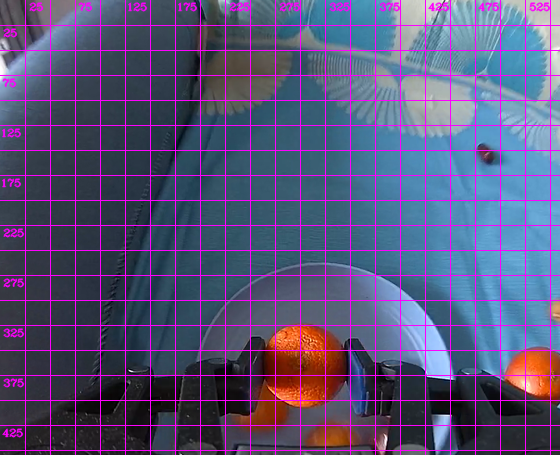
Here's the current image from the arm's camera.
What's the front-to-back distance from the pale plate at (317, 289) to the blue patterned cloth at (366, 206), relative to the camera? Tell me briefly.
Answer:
by 8.0 cm
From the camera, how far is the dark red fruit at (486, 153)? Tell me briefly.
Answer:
42.0 cm from the camera.
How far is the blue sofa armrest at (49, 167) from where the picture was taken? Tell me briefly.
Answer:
Estimated at 21.5 cm.
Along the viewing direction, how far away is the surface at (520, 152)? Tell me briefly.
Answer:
Around 45.1 cm.
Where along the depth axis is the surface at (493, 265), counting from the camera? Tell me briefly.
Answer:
It's about 33.8 cm away.
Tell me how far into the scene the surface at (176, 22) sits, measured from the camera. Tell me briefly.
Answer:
39.7 cm.
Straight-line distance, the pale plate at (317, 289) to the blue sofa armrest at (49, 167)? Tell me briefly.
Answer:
I'd say 23.0 cm.
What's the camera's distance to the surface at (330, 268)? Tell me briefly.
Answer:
I'd say 29.9 cm.
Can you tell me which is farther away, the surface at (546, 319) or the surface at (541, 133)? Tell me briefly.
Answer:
The surface at (541, 133) is farther.
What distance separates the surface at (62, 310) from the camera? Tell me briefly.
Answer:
It's about 19.8 cm away.
